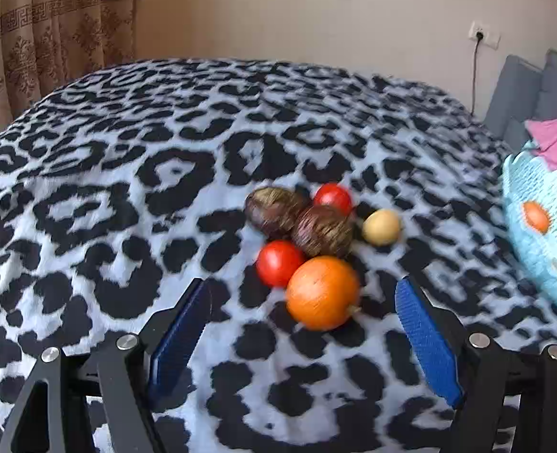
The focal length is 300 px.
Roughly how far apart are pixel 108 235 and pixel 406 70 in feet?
4.12

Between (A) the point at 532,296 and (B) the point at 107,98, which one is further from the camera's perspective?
(B) the point at 107,98

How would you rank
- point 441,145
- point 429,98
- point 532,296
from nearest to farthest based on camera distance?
point 532,296 < point 441,145 < point 429,98

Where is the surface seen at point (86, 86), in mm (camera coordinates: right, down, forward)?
(-298, -202, 341)

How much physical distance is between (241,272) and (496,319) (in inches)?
7.30

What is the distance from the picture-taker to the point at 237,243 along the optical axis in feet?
0.65

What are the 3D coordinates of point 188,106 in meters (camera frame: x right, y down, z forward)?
(-0.107, -0.138, 0.313)

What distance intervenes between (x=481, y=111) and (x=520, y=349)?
1425 mm

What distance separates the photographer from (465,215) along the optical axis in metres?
0.24

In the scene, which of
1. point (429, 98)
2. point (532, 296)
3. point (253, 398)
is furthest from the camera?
point (429, 98)

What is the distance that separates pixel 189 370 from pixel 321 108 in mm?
323

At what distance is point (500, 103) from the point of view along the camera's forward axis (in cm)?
101.0

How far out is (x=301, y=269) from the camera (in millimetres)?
153

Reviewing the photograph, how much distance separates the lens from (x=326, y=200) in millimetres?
206

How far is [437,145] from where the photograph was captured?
320mm

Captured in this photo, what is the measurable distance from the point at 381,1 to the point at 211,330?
122.6 cm

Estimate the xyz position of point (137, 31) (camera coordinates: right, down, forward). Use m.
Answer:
(-0.625, -0.802, 0.949)

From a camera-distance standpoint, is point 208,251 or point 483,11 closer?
point 208,251

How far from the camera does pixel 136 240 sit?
7.30 inches

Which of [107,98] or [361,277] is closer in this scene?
[361,277]

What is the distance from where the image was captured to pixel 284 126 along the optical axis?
0.29 m

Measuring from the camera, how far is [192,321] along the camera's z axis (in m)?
0.10

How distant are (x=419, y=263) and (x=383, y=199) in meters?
0.07
